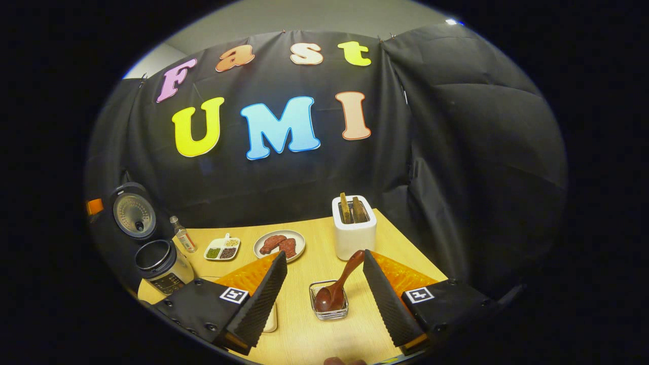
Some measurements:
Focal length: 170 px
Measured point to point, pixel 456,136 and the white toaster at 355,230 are 0.723 meters apart.
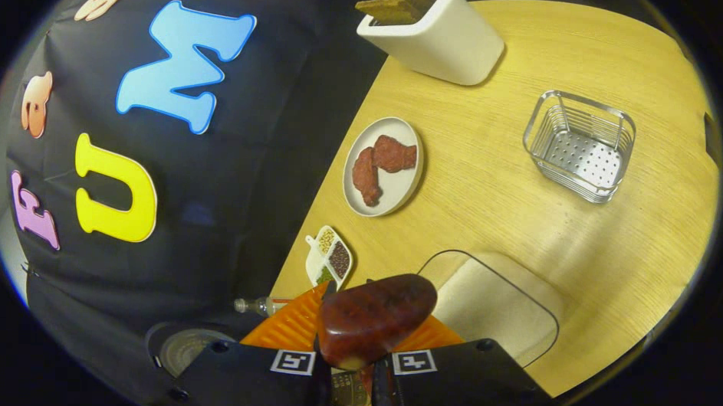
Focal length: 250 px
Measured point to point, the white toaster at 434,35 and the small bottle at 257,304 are 0.661 meters apart.
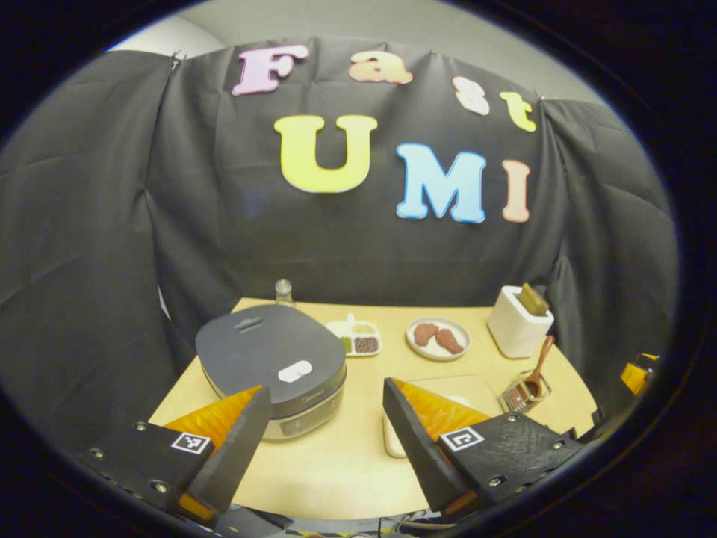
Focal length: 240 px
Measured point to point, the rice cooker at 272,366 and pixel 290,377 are 0.039 meters apart.
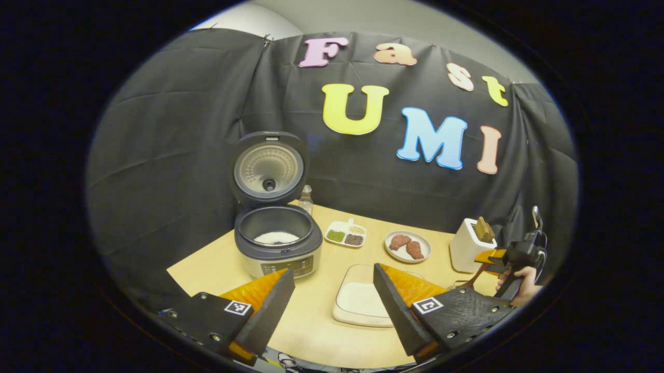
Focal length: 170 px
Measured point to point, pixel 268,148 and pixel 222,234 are 0.888 meters apart.
